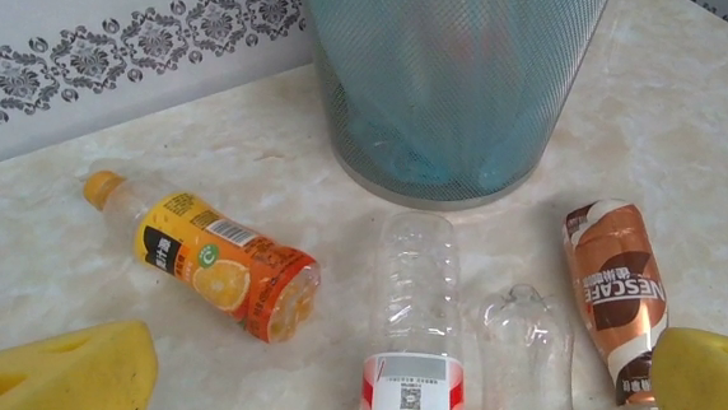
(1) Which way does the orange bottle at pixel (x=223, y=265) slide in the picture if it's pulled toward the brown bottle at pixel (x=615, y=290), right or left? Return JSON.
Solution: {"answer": "right"}
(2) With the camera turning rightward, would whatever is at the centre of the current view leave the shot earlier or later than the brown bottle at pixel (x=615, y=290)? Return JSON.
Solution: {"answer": "earlier"}
